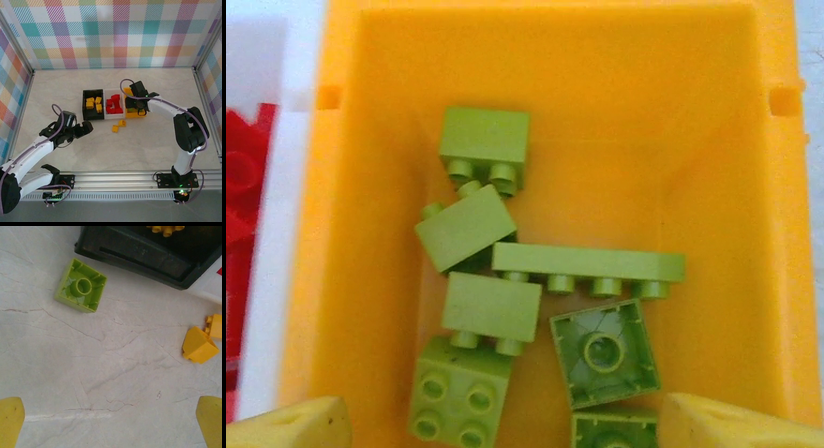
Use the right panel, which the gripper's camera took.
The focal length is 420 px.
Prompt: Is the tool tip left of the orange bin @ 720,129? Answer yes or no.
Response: Yes

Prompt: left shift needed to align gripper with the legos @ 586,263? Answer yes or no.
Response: No

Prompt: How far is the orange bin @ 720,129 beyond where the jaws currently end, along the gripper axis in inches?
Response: 2.2 inches

